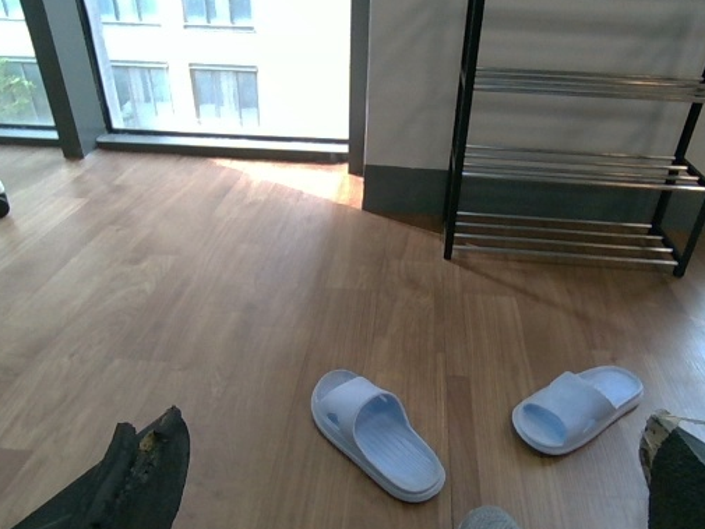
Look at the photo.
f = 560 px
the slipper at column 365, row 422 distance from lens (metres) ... 0.73
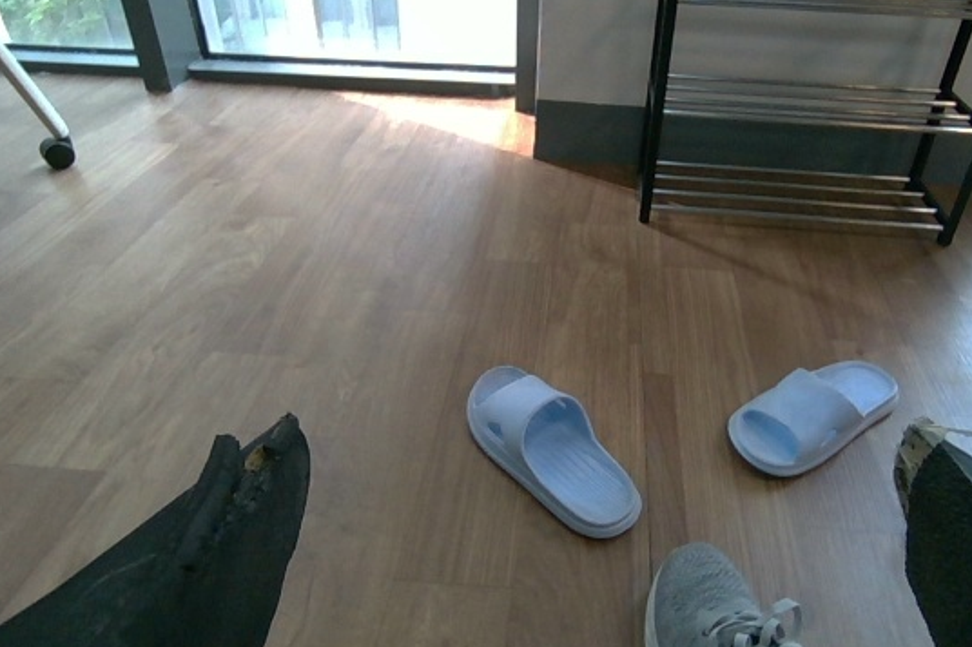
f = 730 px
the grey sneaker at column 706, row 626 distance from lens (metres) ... 0.53
